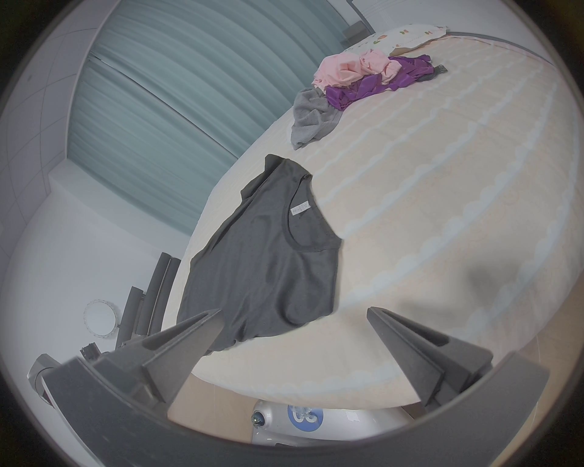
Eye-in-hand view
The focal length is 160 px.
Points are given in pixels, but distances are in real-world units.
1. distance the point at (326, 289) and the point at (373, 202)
12.2 centimeters
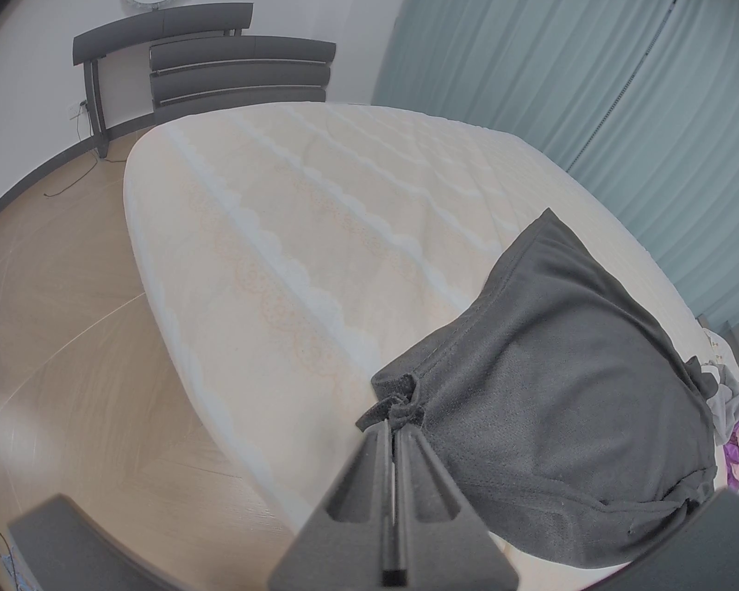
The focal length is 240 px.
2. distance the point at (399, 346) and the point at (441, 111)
203.9 centimeters
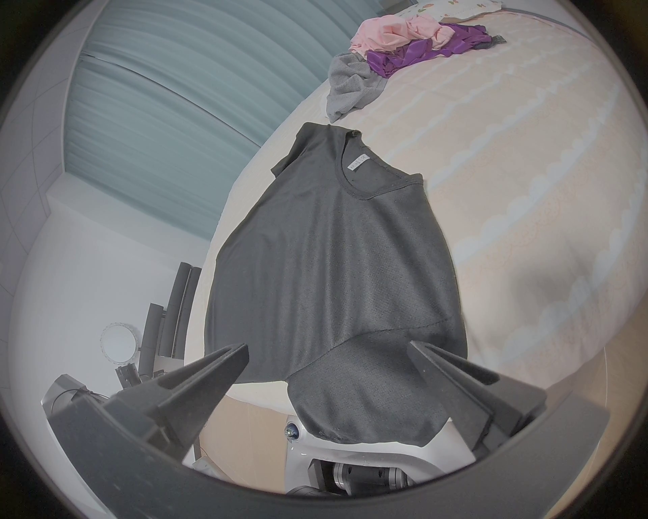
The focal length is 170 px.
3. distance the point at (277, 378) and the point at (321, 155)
37.4 centimeters
